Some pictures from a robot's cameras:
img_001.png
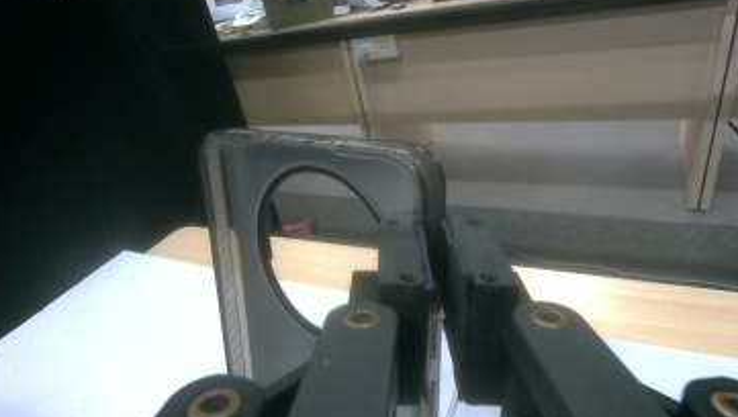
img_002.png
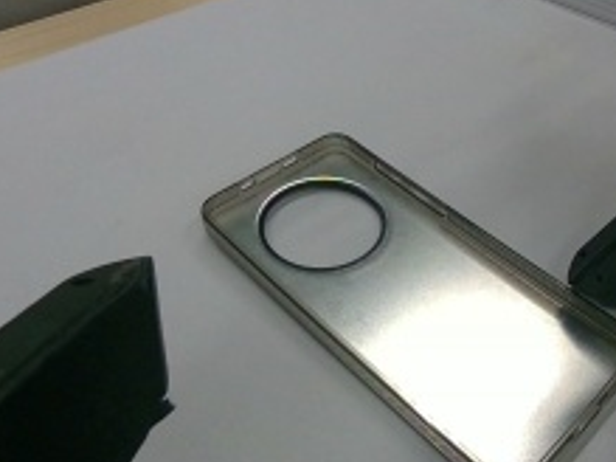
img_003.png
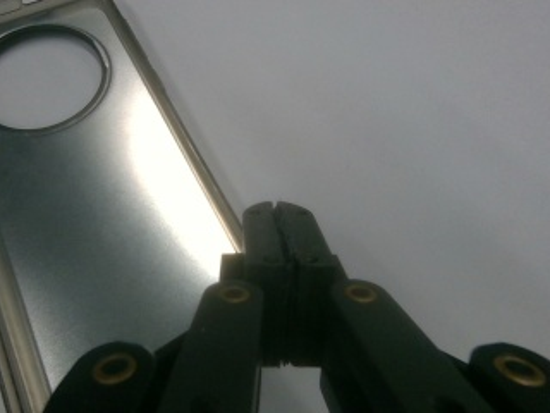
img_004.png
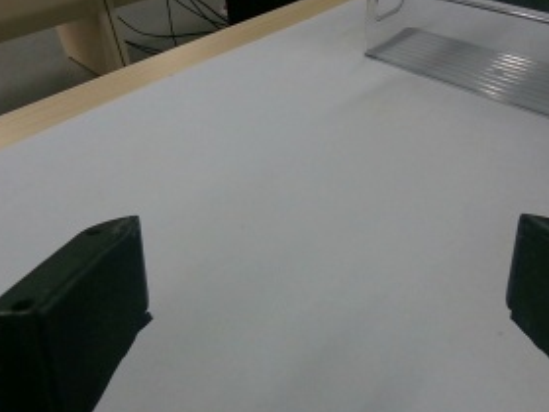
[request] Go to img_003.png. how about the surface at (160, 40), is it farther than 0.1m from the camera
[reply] yes
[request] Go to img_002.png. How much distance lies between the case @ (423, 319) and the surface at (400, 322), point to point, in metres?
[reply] 0.01m
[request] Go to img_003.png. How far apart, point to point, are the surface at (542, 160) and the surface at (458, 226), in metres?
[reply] 0.05m
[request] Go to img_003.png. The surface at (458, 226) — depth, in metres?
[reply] 0.14m
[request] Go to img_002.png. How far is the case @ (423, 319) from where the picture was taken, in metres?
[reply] 0.23m
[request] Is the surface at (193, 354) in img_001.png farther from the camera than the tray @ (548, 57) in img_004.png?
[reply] yes
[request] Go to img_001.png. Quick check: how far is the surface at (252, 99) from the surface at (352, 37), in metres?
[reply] 0.74m
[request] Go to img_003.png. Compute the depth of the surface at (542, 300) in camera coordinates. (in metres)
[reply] 0.13m
